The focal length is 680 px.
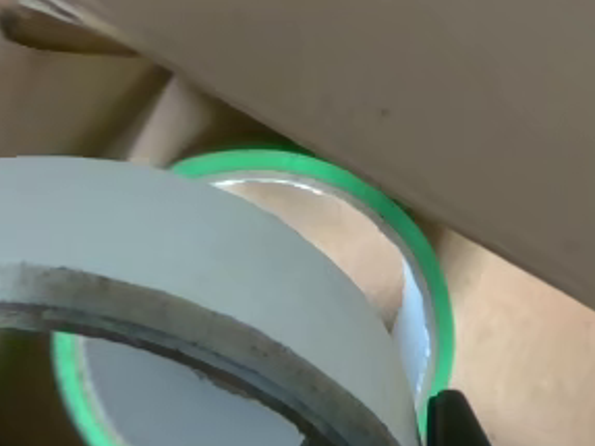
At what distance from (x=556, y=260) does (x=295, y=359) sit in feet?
0.179

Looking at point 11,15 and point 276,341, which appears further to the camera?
point 11,15

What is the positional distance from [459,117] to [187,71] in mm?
44

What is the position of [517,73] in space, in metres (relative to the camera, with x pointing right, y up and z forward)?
(0.041, 0.028, 0.120)

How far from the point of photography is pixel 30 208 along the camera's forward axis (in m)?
0.074

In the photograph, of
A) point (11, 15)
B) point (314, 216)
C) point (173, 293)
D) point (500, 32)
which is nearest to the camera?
point (173, 293)

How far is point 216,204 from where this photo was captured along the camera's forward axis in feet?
0.272

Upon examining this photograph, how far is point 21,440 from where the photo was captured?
0.218 m

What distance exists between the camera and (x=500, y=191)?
0.107 metres

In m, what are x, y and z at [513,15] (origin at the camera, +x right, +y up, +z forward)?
(0.043, 0.041, 0.127)

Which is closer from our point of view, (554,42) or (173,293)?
(173,293)

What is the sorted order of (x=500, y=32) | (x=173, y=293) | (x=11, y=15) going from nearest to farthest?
(x=173, y=293), (x=11, y=15), (x=500, y=32)

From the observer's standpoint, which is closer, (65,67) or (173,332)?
(173,332)

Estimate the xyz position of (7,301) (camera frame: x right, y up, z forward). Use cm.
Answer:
(-2.6, -0.7, 6.8)

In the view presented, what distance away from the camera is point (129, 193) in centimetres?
7.9

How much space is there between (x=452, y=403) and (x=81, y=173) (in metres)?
0.053

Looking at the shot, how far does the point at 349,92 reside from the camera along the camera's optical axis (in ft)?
0.351

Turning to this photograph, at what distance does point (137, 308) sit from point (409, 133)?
0.056 meters

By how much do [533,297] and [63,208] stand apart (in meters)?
0.164

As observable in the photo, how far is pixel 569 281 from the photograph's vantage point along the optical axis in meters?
0.103

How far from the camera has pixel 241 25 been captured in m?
0.106

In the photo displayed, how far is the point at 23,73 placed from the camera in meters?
0.107

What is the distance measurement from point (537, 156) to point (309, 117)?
0.041 m
